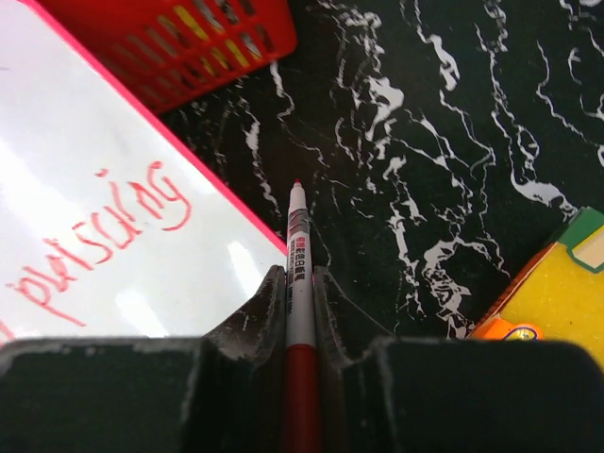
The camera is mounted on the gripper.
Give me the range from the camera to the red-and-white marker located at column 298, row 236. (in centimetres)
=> 15.9 centimetres
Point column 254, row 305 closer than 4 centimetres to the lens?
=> no
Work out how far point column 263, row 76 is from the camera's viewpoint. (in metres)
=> 0.356 metres
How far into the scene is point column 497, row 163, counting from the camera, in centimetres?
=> 26.9 centimetres
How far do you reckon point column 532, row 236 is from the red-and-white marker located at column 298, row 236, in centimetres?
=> 18.5 centimetres
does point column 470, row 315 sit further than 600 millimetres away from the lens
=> no
